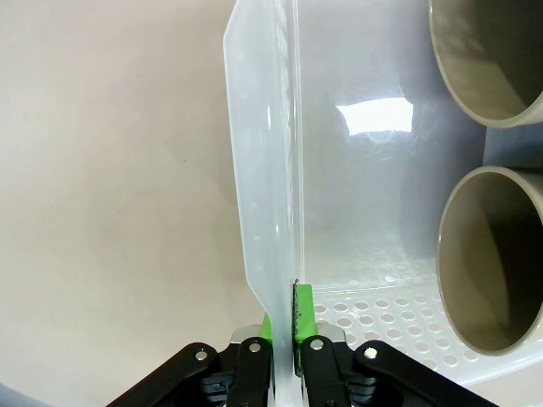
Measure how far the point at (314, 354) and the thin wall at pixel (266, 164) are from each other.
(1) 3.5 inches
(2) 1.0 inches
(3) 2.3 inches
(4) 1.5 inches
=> 3
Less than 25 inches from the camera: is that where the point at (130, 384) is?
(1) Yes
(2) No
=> 1
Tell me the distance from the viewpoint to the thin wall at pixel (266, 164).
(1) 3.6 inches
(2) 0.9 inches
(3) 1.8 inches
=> 1
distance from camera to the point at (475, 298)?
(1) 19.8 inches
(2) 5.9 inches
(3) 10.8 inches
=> 2
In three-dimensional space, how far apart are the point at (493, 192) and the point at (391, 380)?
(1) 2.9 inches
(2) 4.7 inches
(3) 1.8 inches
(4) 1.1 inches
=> 2
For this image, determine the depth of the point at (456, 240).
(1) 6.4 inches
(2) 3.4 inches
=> 1
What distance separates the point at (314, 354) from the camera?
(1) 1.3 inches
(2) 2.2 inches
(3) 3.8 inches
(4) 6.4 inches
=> 3
